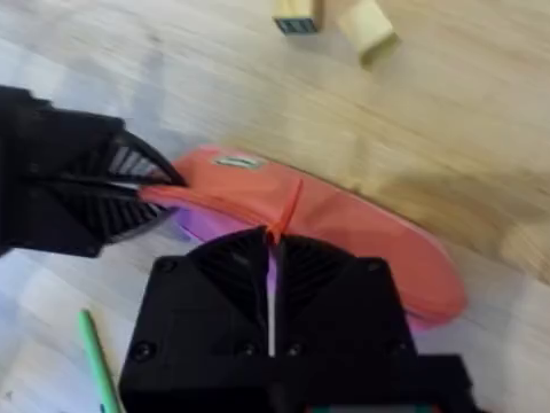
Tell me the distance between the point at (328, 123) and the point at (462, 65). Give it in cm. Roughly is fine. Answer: 10 cm
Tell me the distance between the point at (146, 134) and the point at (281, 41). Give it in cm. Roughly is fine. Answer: 14 cm
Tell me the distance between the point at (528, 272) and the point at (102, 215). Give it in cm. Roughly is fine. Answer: 29 cm
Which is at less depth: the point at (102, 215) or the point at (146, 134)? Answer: The point at (102, 215)
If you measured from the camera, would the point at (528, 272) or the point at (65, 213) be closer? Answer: The point at (65, 213)
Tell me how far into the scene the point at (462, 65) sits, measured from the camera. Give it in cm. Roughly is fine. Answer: 31 cm
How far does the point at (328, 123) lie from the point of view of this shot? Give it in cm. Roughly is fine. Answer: 33 cm
